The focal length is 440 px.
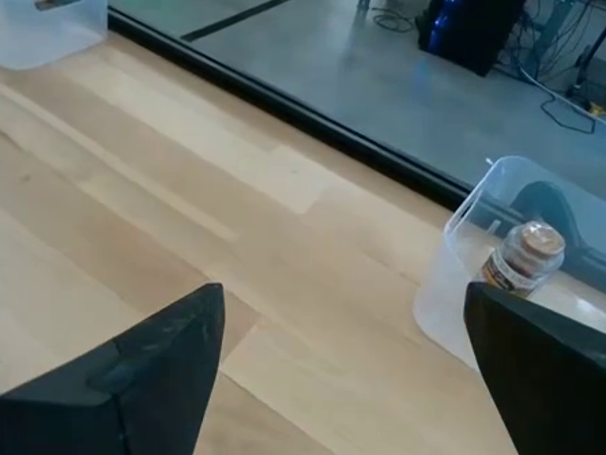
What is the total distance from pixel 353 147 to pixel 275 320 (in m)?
0.20

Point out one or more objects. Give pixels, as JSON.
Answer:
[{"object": "clear tray", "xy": [474, 244]}]

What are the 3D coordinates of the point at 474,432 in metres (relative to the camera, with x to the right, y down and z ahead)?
(0.105, 0.125, 0.264)

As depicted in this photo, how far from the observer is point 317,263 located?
1.094ft

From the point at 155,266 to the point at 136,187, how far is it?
0.267 ft

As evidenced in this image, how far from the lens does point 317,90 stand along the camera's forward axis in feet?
7.22

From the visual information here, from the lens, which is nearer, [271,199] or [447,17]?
[271,199]

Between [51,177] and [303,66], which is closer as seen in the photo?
[51,177]

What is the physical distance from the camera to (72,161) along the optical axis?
361mm

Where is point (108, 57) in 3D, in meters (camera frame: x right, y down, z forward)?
(-0.209, -0.182, 0.474)

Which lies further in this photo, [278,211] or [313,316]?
[278,211]

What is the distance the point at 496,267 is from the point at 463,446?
0.417 feet

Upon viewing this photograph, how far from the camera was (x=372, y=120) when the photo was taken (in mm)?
2105

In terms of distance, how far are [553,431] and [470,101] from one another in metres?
2.62

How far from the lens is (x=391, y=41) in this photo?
2.78 metres

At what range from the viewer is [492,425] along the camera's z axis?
269mm

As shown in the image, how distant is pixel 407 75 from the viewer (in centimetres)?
250.1

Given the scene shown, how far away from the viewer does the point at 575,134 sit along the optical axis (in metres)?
2.39
